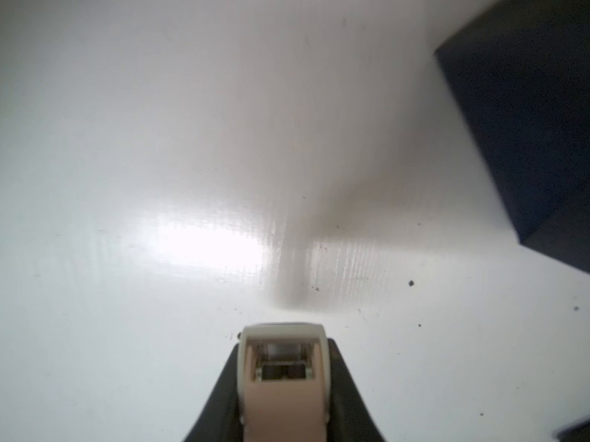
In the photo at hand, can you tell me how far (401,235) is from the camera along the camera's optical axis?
0.14m

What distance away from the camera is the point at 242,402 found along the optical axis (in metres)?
0.06

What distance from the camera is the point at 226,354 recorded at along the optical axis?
6.38 inches

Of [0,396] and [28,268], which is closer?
[28,268]

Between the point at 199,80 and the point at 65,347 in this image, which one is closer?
the point at 199,80

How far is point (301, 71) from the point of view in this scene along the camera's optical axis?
112 mm

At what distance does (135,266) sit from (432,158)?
0.17m

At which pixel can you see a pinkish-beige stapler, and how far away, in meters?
(282, 385), 0.065 meters

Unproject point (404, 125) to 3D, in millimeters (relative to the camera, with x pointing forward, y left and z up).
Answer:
(123, -53, 43)

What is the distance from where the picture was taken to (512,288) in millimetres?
156

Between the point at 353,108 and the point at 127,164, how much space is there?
114mm

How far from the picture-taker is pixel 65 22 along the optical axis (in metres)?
0.10

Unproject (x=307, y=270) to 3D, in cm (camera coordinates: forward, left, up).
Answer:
(14.6, -0.7, -2.7)

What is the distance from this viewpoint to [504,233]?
0.14 m

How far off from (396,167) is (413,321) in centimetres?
9.2

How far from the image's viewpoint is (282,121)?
0.12 metres

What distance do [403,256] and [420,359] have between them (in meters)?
0.07

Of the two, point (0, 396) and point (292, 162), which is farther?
point (0, 396)
